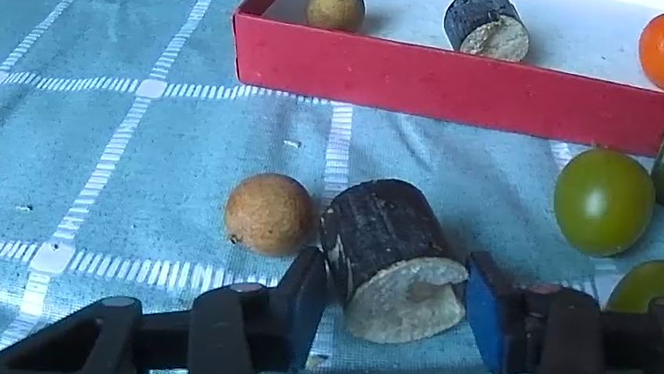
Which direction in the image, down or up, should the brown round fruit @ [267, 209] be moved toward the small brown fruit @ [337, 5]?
Up

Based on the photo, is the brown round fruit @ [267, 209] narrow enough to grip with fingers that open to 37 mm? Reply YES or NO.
YES

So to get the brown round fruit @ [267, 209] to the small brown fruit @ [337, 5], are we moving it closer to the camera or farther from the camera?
Farther

